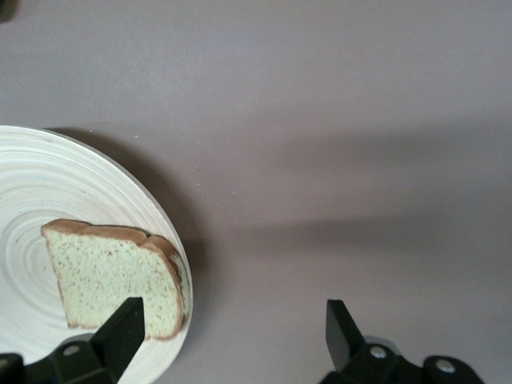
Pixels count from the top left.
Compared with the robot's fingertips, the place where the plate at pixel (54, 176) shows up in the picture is higher.
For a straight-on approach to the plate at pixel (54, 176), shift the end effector 6.7 in left and 2.4 in up.
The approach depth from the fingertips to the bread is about 4.4 in.
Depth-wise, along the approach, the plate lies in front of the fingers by 4.7 in.
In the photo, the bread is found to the left of the gripper.
